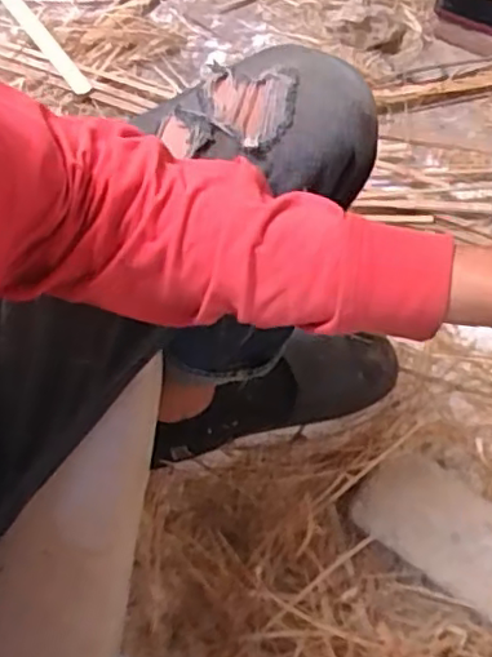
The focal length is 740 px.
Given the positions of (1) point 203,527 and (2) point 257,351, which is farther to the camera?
(1) point 203,527

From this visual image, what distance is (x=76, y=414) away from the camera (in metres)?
0.56

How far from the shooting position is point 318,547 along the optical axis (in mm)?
879

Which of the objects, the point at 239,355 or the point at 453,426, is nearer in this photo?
the point at 239,355

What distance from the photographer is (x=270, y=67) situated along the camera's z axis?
0.48 metres

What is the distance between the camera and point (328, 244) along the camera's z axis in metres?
0.43

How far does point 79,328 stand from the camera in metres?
0.56

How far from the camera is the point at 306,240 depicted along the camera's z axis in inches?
16.91

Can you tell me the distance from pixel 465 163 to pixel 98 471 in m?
0.69

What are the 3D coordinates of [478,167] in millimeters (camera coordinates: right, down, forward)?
(330, -230, 1047)

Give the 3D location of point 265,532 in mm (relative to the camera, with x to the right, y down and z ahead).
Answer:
(20, 226, 879)

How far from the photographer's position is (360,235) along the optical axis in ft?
1.40

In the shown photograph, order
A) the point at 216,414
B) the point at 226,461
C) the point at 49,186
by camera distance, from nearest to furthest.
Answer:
the point at 49,186 → the point at 216,414 → the point at 226,461

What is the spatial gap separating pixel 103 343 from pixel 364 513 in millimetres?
429

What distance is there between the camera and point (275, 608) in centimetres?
84.0

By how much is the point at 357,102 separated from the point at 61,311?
0.26 meters

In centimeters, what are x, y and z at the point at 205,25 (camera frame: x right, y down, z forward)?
(-6.1, -46.7, 108.9)

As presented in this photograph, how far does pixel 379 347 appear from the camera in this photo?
900mm

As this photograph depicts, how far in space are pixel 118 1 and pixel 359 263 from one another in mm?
847

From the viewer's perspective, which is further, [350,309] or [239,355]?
[239,355]

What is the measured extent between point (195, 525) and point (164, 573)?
0.06m

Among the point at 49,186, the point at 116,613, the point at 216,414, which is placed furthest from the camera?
the point at 216,414

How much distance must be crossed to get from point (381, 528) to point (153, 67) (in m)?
0.69
